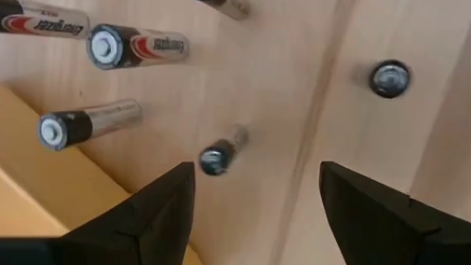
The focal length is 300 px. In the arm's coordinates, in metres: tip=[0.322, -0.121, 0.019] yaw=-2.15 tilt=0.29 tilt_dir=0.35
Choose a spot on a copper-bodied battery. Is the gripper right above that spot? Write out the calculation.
Copper-bodied battery: at (123, 47)
Where the gripper would land: (269, 153)
Gap right in the picture ~ -0.042 m
Gap up in the picture ~ 0.046 m
Picture right, in the arm's axes = (cos(yaw), sin(yaw)) = (cos(-2.15), sin(-2.15)) = (-0.547, -0.837)
Picture up, in the arm's axes = (-sin(yaw), cos(yaw)) = (0.837, -0.547)
Move = gap right * picture right + gap up * picture up = -0.042 * (-0.547, -0.837) + 0.046 * (0.837, -0.547) = (0.061, 0.010) m
Goal = tip + move = (0.322, -0.121) + (0.061, 0.010) = (0.383, -0.111) m
Distance to move = sqrt(0.061**2 + 0.010**2) = 0.062 m
Lined up (within 0.02 m)? 0.062 >= 0.02, so no
